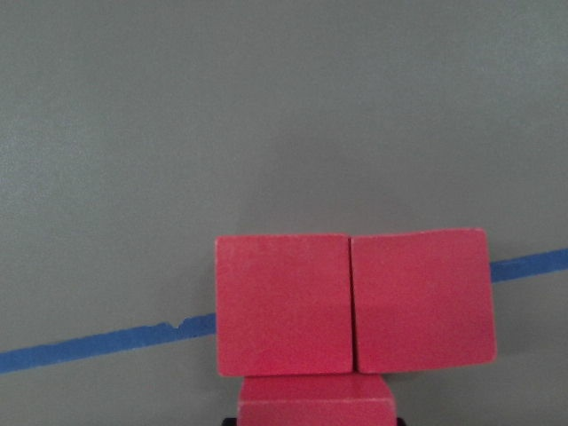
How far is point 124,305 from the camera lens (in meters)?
0.197

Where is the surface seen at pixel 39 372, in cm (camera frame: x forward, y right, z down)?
(19.5, -11.6, 7.5)

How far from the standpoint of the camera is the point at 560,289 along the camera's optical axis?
0.198m

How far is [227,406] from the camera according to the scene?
0.196 m

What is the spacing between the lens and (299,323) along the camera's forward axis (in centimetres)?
14.9

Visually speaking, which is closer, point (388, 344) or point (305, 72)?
point (388, 344)

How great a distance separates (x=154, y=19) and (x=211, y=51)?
0.032 metres

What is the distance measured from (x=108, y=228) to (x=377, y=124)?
14.0cm

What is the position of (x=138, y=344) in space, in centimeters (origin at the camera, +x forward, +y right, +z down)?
(19.6, -6.9, 6.2)

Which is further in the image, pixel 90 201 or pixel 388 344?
pixel 90 201

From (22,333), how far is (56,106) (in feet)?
0.361

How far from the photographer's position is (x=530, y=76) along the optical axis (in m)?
0.206

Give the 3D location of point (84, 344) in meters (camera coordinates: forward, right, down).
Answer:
(0.196, -0.095, 0.062)

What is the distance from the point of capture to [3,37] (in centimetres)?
20.1

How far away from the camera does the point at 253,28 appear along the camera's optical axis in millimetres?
204

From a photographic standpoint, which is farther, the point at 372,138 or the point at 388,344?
the point at 372,138

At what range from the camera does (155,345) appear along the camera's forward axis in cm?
19.6

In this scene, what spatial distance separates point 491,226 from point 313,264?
0.104m

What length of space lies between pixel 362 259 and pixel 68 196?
143mm

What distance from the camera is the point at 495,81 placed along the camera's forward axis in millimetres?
206
